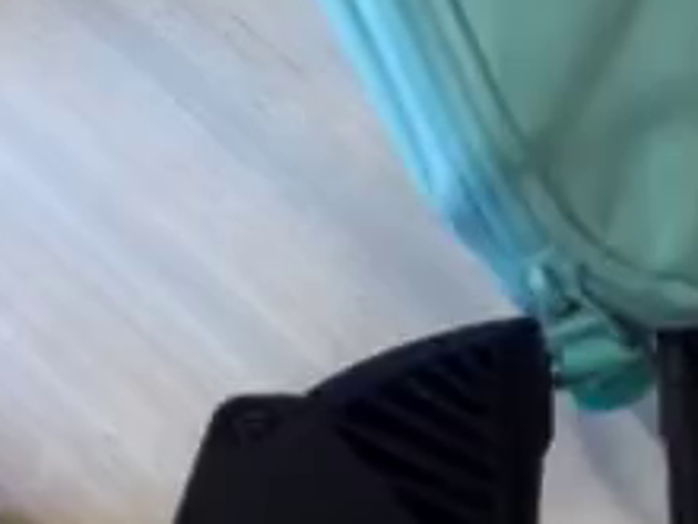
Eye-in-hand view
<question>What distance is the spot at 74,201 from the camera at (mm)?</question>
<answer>350 mm</answer>
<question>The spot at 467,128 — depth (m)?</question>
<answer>0.19 m</answer>
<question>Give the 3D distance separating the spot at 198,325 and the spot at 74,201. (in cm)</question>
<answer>5 cm</answer>
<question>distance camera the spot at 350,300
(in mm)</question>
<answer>308 mm</answer>
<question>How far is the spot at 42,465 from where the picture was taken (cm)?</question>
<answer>38 cm</answer>
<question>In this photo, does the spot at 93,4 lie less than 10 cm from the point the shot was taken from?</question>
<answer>no</answer>
